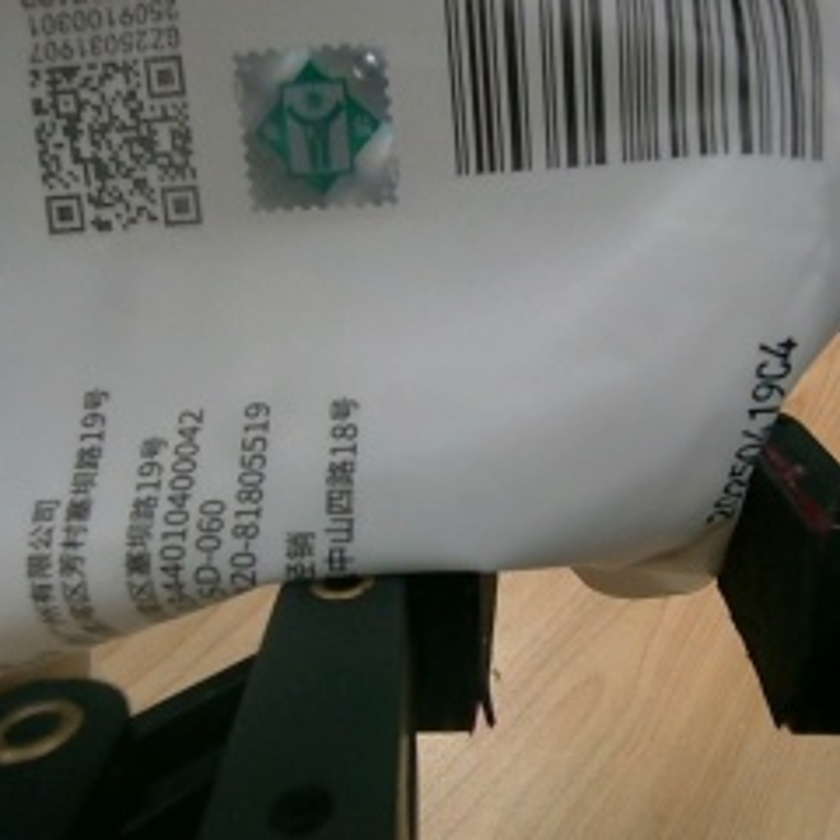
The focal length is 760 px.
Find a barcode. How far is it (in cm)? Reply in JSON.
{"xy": [596, 82], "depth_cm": 6.4}
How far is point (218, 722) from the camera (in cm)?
6.6
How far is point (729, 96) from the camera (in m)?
0.064
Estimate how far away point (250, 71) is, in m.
0.063
